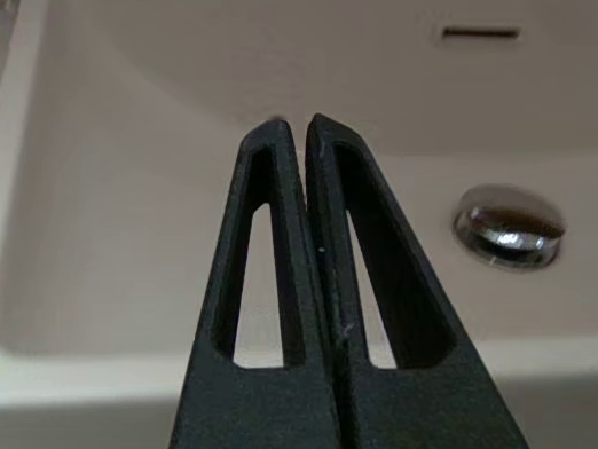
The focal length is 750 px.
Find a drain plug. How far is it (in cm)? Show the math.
Location: (509, 225)
Endpoints: (456, 210), (559, 244)
Apparent size = √((559 - 456)² + (244 - 210)²) = 108 px
Actual size ≈ 6.3 cm
Distance from the camera = focal length · actual size / apparent size = 750 · 6.3 / 108 = 43.8 cm
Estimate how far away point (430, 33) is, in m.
0.507
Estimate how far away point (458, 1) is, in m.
0.503
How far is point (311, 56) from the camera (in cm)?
49.9
